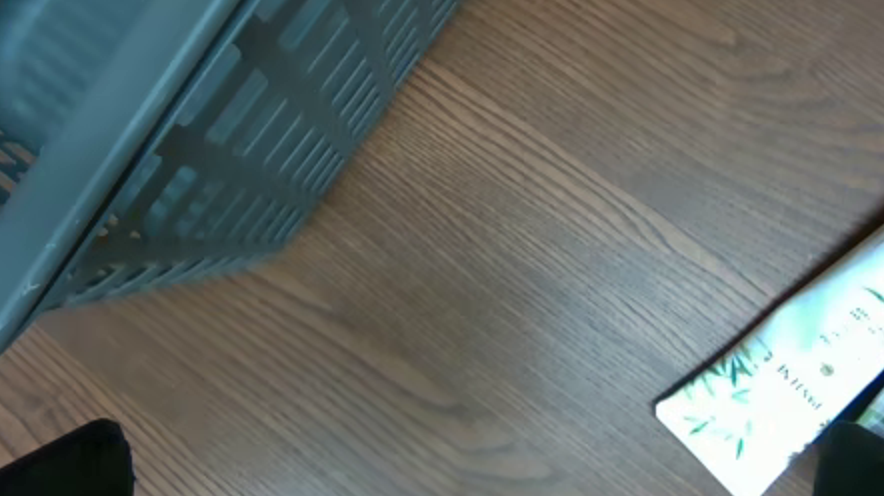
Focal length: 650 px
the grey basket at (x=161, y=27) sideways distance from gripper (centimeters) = left: 6.2
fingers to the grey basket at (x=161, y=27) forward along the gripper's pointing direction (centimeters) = 6.9
